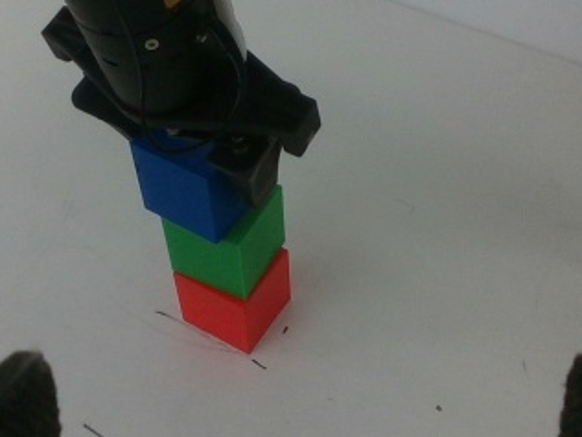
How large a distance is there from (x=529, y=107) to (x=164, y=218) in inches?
13.53

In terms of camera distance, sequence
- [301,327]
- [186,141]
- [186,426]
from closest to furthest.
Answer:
1. [186,141]
2. [186,426]
3. [301,327]

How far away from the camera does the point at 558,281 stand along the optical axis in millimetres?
548

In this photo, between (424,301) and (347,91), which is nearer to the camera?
(424,301)

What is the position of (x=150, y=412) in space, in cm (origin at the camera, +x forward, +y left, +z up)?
(49.0, 8.2, -11.3)

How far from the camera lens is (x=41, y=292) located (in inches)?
21.53

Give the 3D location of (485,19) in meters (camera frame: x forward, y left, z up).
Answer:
(0.706, -0.164, 0.169)

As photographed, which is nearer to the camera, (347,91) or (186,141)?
(186,141)

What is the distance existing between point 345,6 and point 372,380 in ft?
1.224

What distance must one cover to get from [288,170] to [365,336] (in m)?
0.151

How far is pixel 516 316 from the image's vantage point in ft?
1.741

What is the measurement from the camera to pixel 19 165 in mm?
620

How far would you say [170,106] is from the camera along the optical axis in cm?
34.9

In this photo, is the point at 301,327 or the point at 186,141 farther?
the point at 301,327

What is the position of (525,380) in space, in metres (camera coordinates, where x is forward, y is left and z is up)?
(0.501, -0.138, -0.095)

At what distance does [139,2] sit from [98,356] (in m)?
0.282

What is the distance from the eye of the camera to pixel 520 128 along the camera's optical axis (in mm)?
642

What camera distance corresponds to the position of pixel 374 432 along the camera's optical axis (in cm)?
48.0

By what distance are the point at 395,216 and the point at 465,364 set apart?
0.398 feet

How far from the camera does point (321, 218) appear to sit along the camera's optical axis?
1.921 feet

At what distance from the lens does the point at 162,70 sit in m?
0.326

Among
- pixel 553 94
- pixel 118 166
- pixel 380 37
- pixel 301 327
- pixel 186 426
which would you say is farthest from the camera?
pixel 380 37

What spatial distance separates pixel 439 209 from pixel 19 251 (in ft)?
0.960
